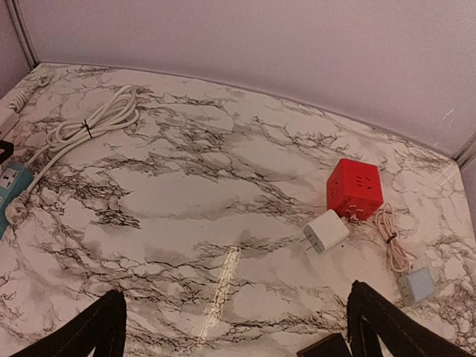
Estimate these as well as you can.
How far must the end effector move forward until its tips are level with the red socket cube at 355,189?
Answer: approx. 19.2 centimeters
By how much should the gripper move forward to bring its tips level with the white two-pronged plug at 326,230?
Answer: approx. 17.2 centimeters
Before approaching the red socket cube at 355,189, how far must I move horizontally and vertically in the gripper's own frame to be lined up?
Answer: 15.1 centimeters to the right and 5.3 centimeters down
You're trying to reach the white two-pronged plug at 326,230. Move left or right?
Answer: right
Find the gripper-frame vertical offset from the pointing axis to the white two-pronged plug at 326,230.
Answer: 9.8 centimeters down
